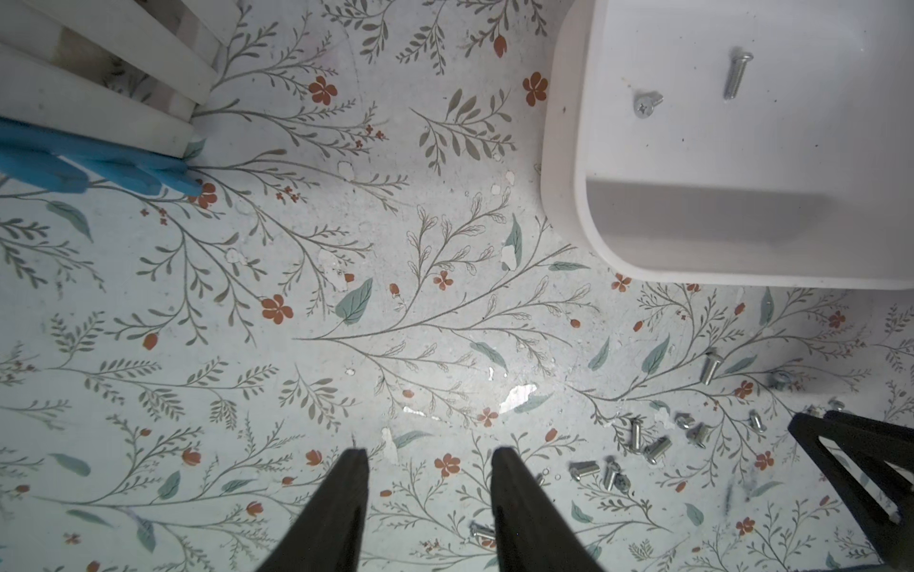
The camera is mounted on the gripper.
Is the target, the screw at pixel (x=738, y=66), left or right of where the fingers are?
Right

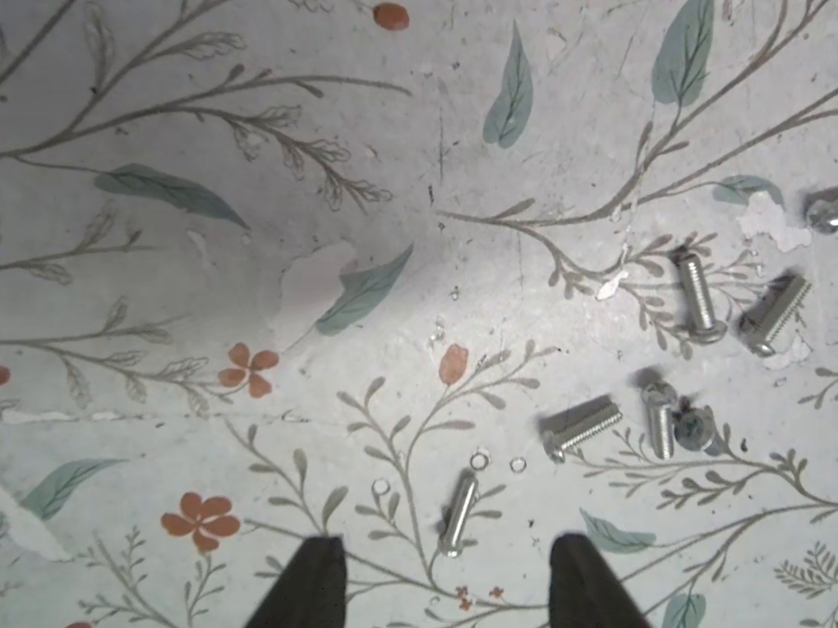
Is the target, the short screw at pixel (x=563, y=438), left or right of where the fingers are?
Right

